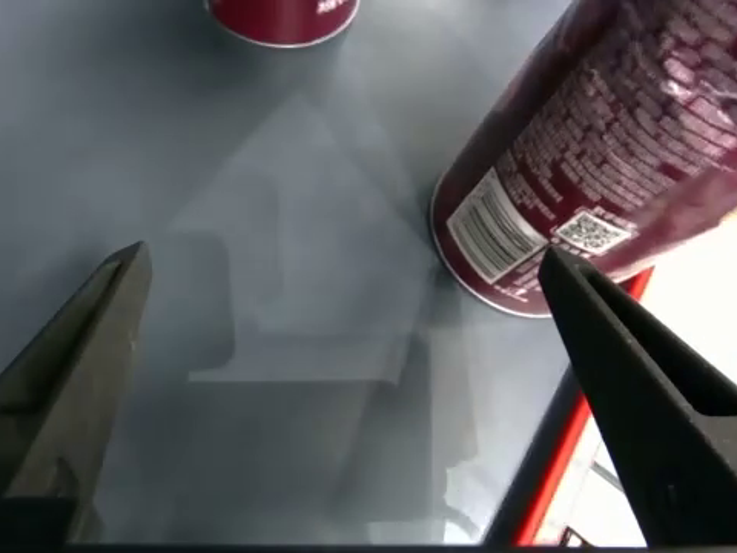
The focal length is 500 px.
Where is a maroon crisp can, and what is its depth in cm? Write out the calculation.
Location: (283, 23)
Edges: (221, 23), (349, 23)
Apparent size = 349 - 221 = 128 px
True size ≈ 5.0 cm
Depth = focal length × true size / apparent size = 500 × 5.0 / 128 = 19.5 cm
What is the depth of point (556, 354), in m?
0.161
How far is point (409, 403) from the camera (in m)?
0.153
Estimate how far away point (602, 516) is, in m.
0.148
